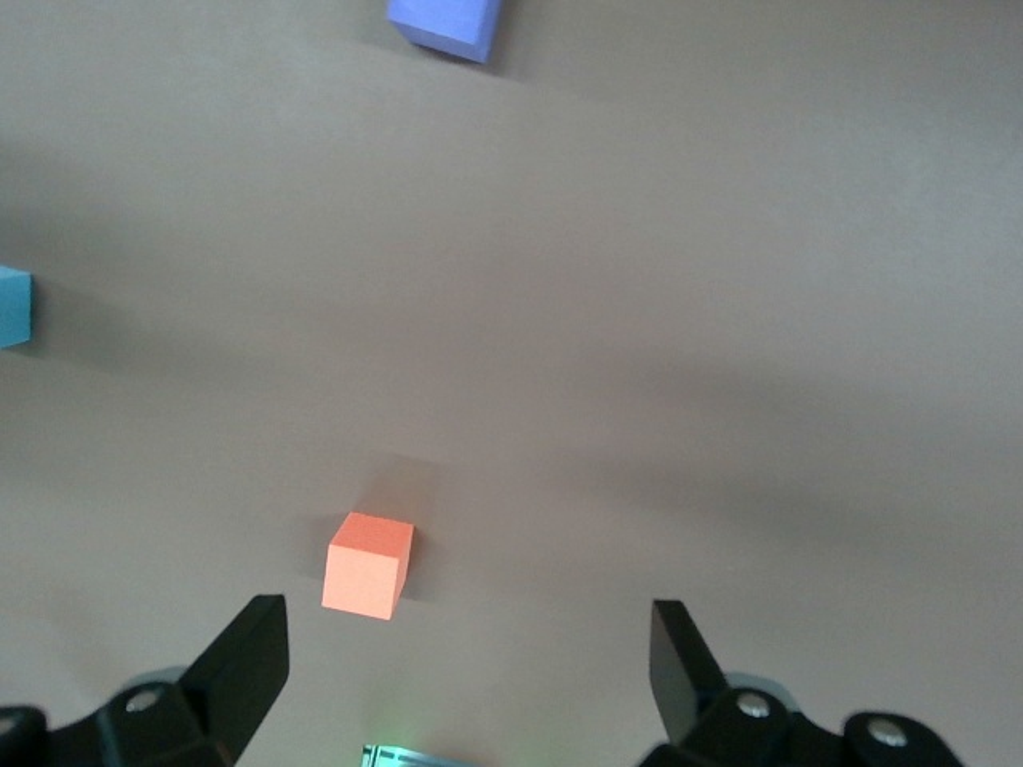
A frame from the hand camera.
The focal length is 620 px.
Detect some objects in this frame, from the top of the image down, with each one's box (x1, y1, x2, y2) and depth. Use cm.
1. blue cube: [0, 265, 32, 348]; 50.5 cm
2. orange cube: [321, 511, 414, 620]; 52.0 cm

